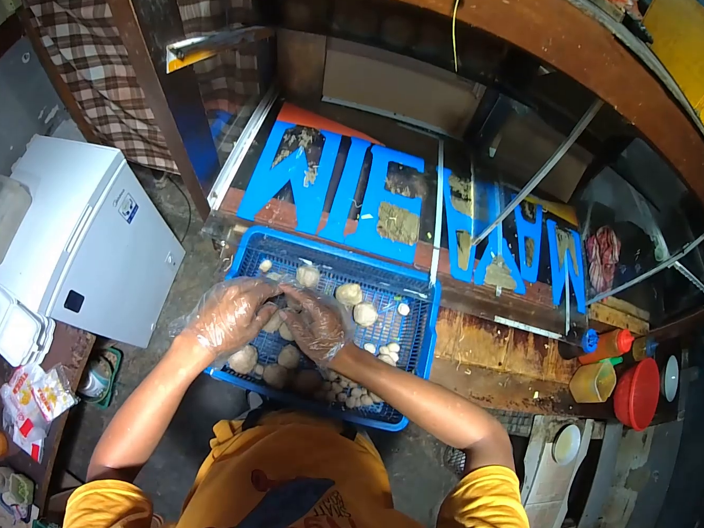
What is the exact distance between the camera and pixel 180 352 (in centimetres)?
36.5

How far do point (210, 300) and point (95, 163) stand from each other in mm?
711

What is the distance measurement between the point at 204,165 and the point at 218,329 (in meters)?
0.268

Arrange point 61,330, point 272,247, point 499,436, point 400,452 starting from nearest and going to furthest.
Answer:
point 499,436
point 272,247
point 61,330
point 400,452

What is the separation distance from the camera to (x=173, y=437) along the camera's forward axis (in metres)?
1.135

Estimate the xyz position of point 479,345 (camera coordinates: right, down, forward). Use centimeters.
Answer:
(30.2, 18.6, 69.8)

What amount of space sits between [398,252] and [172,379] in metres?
0.422

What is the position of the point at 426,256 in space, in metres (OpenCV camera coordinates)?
(0.139, -0.014, 0.594)

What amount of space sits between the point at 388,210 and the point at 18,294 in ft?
3.360

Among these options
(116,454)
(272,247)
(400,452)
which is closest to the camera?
(116,454)

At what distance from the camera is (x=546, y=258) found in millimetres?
659

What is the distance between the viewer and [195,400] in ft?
3.916

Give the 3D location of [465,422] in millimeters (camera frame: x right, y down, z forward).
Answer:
(170, 222, 403)

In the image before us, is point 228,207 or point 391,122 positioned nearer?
point 228,207

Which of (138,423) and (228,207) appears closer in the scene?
(138,423)

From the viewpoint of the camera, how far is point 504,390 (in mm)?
671

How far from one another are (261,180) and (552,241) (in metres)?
0.682

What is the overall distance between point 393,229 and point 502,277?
0.250m

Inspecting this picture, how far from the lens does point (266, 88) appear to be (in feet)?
2.094

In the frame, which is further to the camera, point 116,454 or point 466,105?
point 466,105

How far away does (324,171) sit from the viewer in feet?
2.046

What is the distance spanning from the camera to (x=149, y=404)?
1.078ft

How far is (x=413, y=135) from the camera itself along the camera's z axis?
0.761m
